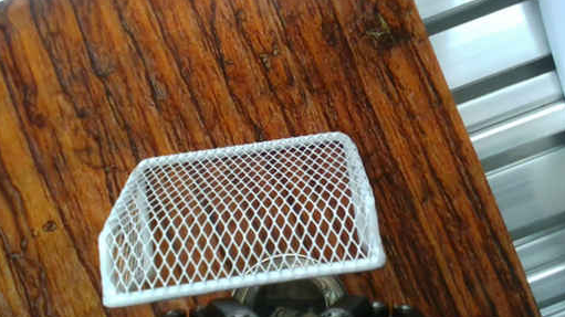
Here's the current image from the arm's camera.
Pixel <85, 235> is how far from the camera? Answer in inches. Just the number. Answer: 10.9
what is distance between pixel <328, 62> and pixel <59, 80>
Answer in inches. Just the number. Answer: 5.8
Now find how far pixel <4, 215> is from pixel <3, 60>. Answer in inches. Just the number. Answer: 3.4
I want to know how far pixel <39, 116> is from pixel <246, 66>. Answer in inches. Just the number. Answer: 4.6
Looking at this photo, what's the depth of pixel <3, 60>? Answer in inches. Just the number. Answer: 11.0
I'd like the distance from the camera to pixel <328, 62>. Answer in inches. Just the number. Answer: 10.8
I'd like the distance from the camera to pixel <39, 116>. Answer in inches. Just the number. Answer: 11.0
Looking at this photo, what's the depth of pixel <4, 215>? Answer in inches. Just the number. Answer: 10.9
